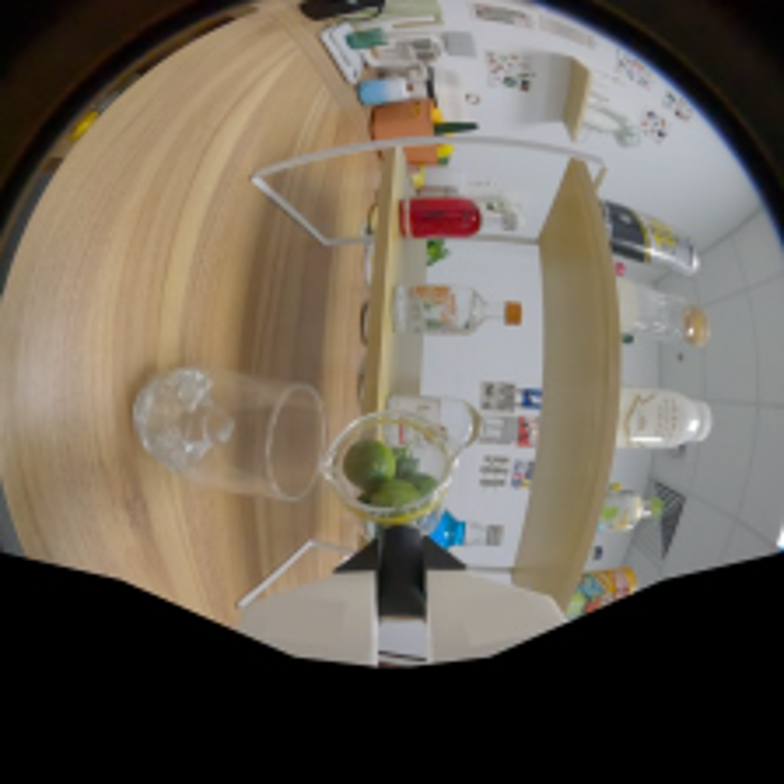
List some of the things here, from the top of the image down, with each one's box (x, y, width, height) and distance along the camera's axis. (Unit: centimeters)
- red bottle: [399, 196, 84, 42]; 21.7 cm
- clear bottle: [392, 284, 130, 52]; 21.2 cm
- clear glass cup: [133, 368, 193, 132]; 12.8 cm
- clear bottle: [388, 396, 95, 52]; 21.0 cm
- clear bottle: [598, 490, 64, 42]; 18.5 cm
- clear bottle: [430, 511, 74, 39]; 21.9 cm
- colorful can: [567, 567, 70, 53]; 18.5 cm

